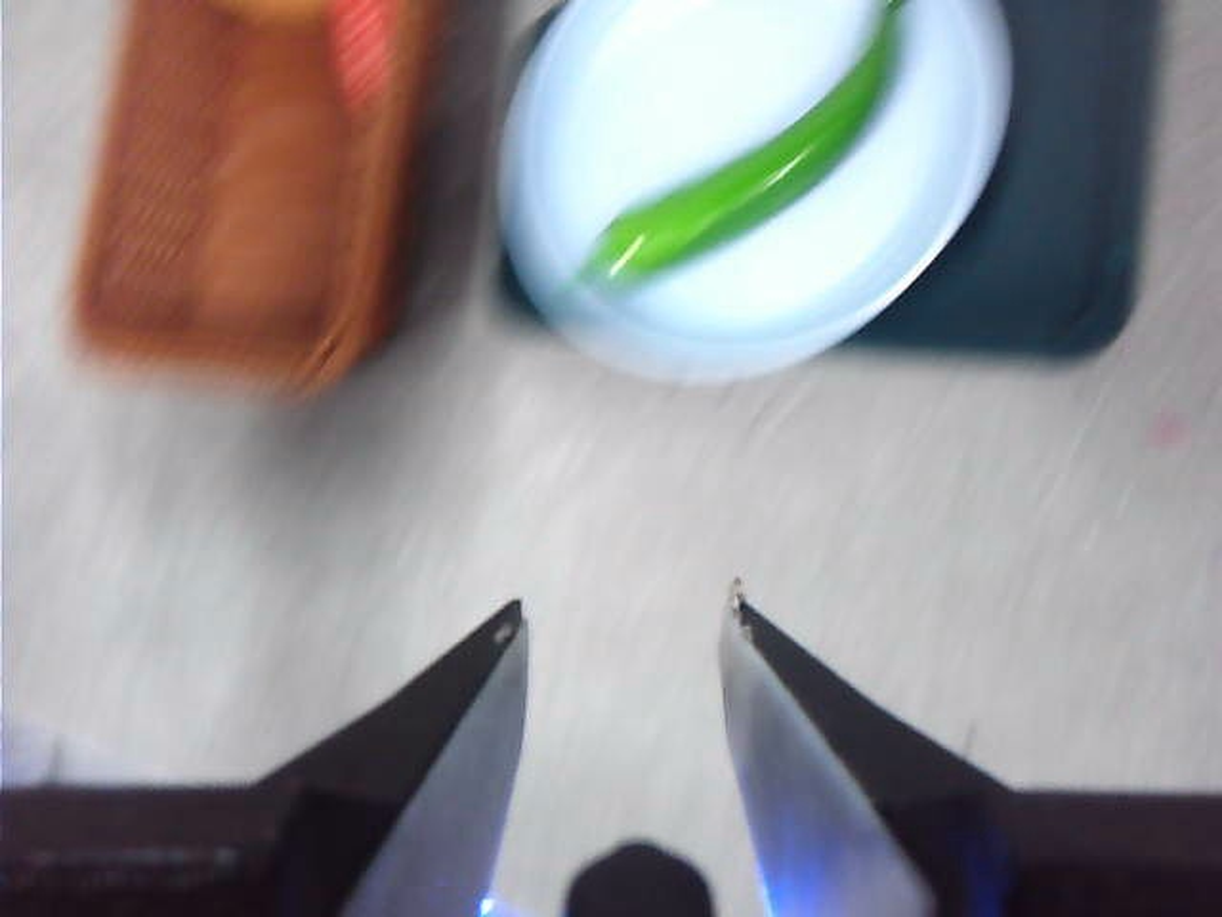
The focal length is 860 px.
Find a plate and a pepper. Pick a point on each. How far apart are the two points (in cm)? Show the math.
Plate: at (917, 268), depth: about 31.2 cm
Pepper: at (755, 176), depth: about 33.3 cm
Difference in the image plane: about 6.8 cm
Depth difference = 33.3 - 31.2 = 2.1 cm
Straight-line distance = sqrt(difference in the image plane^2 + depth difference^2) = sqrt(6.8^2 + 2.1^2) = 7.1 cm
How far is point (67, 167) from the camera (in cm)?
55.5
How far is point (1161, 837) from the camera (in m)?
0.06
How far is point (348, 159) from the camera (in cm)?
44.8
